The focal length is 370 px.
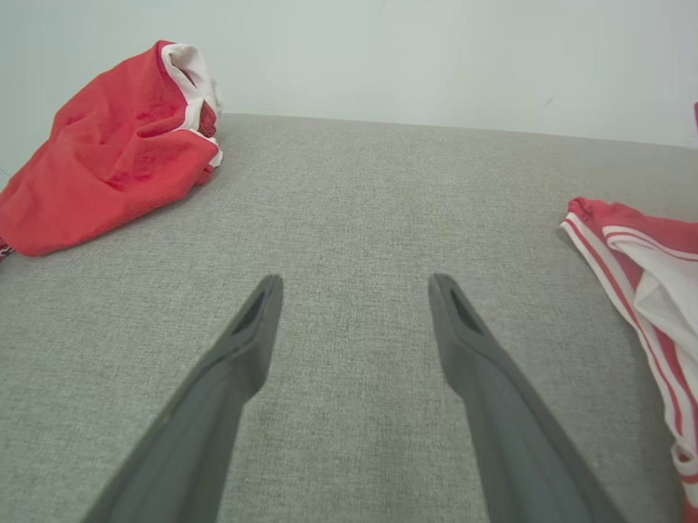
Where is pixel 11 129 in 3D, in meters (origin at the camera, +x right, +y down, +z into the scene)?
(-0.653, -0.256, 0.688)

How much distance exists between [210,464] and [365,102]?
61.7 cm

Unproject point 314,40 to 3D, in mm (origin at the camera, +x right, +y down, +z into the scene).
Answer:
(-53, -336, 557)

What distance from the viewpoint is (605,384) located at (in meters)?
0.167

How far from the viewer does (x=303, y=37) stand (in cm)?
55.6

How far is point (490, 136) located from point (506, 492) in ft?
1.266

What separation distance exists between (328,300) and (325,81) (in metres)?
0.497

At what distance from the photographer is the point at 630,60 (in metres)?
0.530

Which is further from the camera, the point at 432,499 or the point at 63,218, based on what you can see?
the point at 63,218

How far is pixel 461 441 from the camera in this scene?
153mm

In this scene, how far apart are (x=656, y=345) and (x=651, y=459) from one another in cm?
5.8

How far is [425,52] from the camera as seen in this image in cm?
55.3

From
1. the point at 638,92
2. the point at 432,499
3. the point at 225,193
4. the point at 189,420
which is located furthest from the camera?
the point at 638,92

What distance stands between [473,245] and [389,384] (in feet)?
0.371

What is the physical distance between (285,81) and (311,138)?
0.943 feet

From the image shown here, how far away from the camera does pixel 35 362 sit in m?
0.178

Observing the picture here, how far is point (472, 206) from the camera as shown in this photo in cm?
26.8

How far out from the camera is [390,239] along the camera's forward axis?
238 mm

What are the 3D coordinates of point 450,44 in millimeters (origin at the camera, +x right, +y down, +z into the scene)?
(150, -322, 543)

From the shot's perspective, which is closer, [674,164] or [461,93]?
[674,164]

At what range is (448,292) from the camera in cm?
10.0

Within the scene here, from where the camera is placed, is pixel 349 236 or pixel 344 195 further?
pixel 344 195

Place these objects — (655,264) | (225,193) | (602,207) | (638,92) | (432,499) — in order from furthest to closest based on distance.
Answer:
(638,92) > (225,193) > (602,207) > (655,264) > (432,499)
